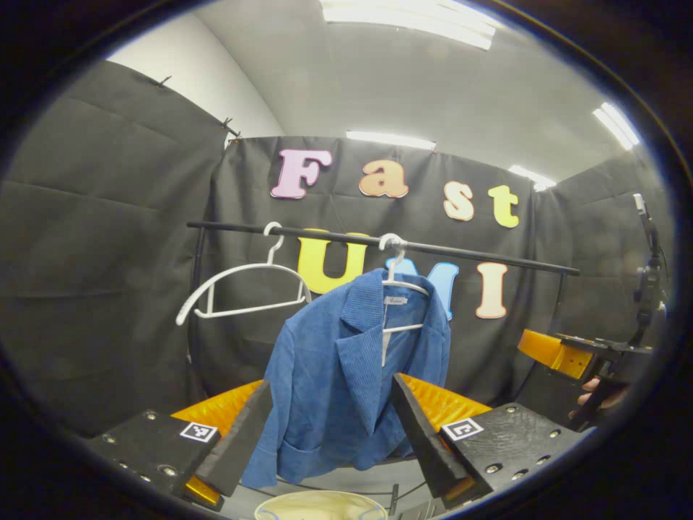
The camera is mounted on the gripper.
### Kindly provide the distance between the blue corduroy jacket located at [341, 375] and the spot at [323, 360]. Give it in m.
~0.047 metres

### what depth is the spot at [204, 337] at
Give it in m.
~0.950 metres

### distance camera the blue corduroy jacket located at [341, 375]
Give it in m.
~0.344 metres

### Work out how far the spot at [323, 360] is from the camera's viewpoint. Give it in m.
~0.342 metres

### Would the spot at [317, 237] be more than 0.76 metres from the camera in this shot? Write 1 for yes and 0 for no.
0

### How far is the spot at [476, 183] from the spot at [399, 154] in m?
~0.487 metres

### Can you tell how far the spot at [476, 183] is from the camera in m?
~1.133 metres

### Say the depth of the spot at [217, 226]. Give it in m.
~0.492 metres

